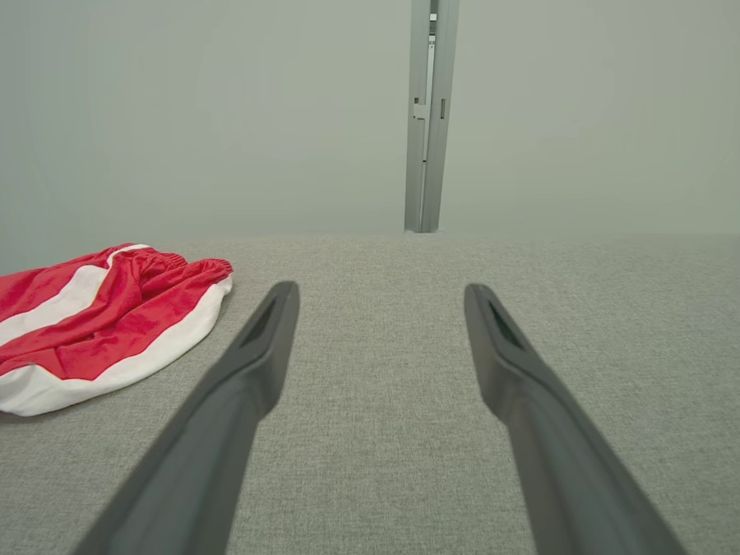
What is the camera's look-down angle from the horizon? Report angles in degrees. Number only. 33
